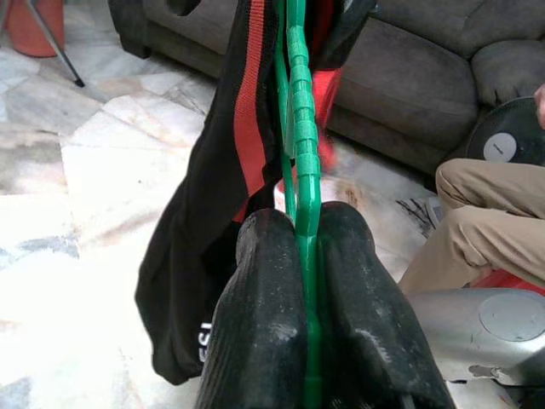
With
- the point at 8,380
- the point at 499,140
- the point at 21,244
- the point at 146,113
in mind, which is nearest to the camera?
the point at 8,380

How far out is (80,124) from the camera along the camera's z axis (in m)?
1.26

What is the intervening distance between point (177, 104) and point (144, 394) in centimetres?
114.5

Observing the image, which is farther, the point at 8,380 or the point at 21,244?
the point at 21,244

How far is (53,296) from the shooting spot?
0.86 meters

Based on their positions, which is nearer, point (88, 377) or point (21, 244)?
point (88, 377)

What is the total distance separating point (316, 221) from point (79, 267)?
1015 millimetres

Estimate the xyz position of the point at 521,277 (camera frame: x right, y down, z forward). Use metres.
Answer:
(0.500, 0.149, 0.694)

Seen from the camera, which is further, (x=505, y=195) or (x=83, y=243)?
(x=83, y=243)

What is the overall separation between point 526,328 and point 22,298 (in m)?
1.01

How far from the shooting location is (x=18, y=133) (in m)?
1.15

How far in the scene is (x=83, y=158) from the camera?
116.1 cm

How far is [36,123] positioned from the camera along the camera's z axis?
120.2 centimetres

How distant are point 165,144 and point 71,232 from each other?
19.22 inches

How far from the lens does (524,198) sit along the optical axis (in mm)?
800

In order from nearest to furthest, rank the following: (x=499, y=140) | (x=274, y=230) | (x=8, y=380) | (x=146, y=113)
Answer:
(x=274, y=230) < (x=8, y=380) < (x=499, y=140) < (x=146, y=113)

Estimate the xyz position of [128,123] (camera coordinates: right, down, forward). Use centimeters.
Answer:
(-57.5, -31.2, 133.4)

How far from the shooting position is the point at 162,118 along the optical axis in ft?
4.64

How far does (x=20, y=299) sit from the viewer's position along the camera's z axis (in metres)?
0.83

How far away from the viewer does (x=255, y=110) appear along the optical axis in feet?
0.46

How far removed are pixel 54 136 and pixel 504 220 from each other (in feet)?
4.47

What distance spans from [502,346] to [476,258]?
51.3 centimetres

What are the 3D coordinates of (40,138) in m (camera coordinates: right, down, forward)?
(-0.804, -0.224, 1.165)
